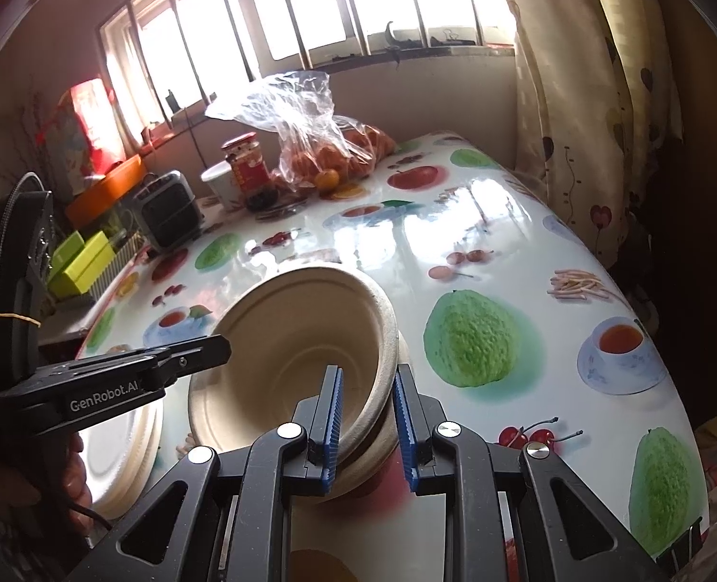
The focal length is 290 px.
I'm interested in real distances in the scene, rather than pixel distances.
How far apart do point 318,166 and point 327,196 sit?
0.05 metres

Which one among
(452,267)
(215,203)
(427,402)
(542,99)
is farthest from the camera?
(215,203)

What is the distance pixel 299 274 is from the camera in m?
0.18

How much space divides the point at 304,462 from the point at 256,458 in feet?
0.04

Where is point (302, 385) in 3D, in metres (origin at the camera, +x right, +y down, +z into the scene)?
(-0.036, 0.061, 0.181)

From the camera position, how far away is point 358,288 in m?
0.16

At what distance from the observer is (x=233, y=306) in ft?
0.60

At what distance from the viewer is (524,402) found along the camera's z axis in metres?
0.16

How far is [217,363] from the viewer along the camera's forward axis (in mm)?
157

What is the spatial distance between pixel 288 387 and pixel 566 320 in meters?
0.21

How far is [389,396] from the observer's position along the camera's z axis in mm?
113

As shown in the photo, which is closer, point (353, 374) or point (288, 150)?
point (353, 374)

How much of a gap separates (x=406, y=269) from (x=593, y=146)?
15.71 inches

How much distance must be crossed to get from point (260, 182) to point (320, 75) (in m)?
0.24

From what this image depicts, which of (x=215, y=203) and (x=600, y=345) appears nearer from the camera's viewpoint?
(x=600, y=345)

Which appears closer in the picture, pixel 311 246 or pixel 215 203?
pixel 311 246

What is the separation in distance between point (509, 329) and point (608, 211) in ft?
1.25

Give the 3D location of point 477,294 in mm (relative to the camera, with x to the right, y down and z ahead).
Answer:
(101, 3, 236)

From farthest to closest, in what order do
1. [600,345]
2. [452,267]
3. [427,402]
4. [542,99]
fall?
[542,99]
[452,267]
[600,345]
[427,402]

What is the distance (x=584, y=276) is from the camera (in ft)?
0.68

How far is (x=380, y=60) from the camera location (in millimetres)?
514

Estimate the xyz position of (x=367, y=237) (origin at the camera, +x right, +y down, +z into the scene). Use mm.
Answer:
(10, -62, 338)

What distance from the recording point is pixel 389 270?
288mm
